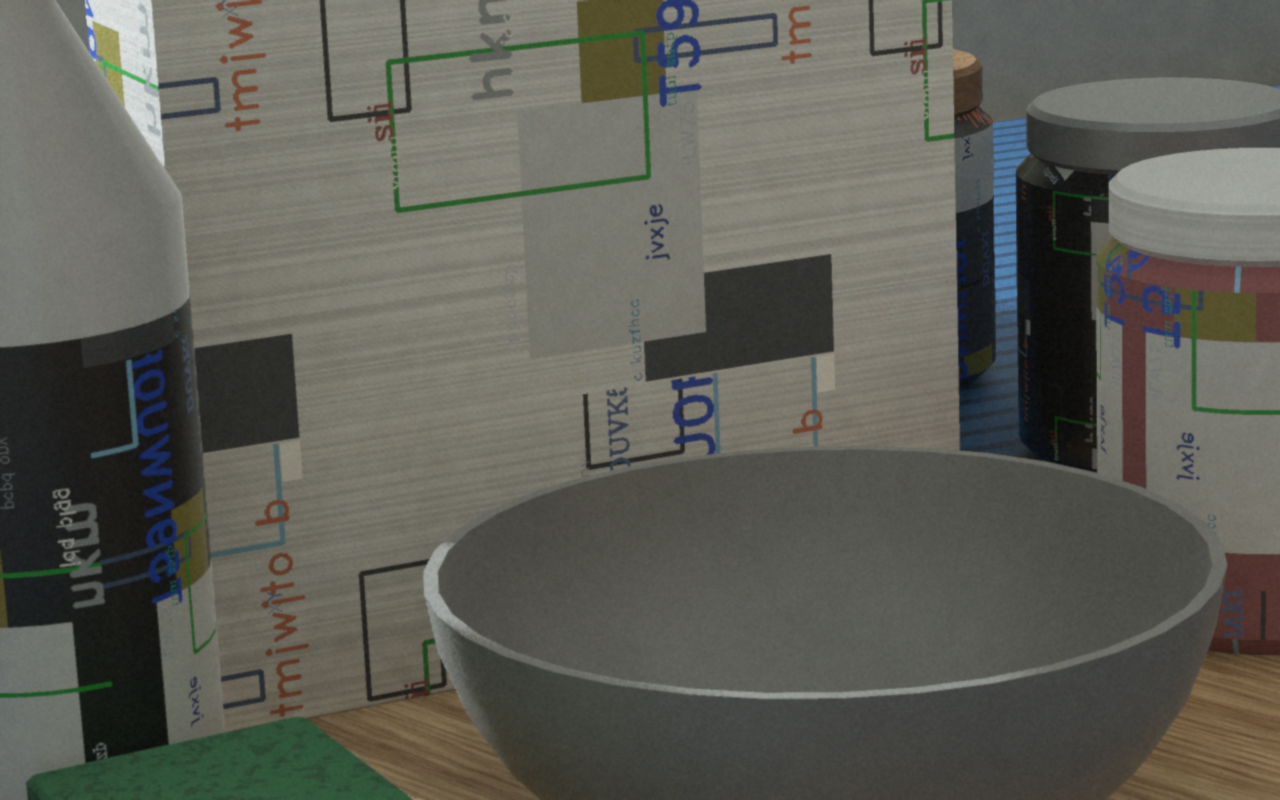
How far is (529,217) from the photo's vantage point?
2.572 ft

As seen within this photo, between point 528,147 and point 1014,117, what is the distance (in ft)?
2.519

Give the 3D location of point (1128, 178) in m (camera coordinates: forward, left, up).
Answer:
(0.810, -0.120, 0.054)

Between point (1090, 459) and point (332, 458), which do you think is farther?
point (1090, 459)

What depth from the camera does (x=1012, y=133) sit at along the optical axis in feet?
4.800

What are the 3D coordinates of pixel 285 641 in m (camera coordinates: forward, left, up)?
(0.782, 0.084, -0.057)

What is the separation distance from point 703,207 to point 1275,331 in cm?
14.0

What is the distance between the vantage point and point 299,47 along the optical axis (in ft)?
2.461

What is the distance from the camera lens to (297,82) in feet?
2.467

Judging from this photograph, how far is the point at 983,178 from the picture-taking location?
1.037 meters

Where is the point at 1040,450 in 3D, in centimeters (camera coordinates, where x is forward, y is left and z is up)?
(95.7, -11.6, -1.5)

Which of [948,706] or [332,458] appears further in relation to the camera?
[332,458]

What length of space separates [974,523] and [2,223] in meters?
0.242

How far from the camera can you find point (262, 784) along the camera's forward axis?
652mm

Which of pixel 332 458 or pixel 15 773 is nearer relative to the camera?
pixel 15 773

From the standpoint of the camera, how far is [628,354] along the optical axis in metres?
0.803

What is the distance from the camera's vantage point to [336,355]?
0.771 metres

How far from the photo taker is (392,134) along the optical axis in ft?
2.508

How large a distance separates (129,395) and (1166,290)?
0.858 feet

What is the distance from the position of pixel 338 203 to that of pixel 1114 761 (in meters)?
0.231

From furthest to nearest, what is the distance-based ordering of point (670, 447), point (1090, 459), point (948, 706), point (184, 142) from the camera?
point (1090, 459) → point (670, 447) → point (184, 142) → point (948, 706)

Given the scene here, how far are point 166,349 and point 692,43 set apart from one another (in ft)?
0.599

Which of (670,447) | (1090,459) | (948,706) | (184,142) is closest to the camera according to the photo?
(948,706)
